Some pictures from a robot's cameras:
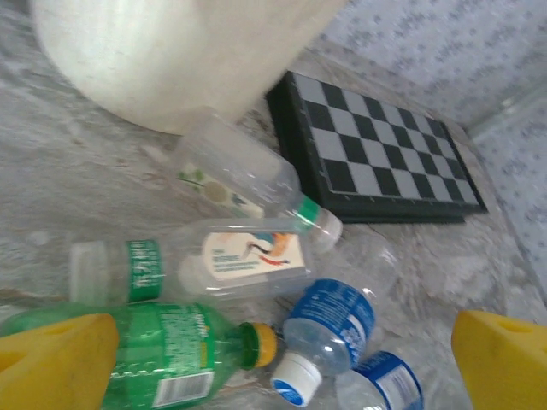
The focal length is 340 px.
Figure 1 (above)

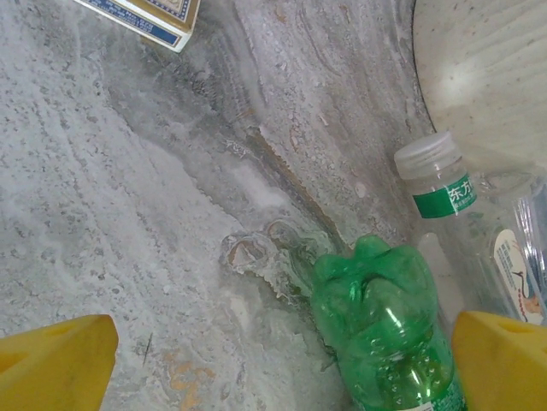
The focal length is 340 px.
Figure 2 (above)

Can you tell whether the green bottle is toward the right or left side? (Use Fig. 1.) left
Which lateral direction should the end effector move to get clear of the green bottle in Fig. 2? left
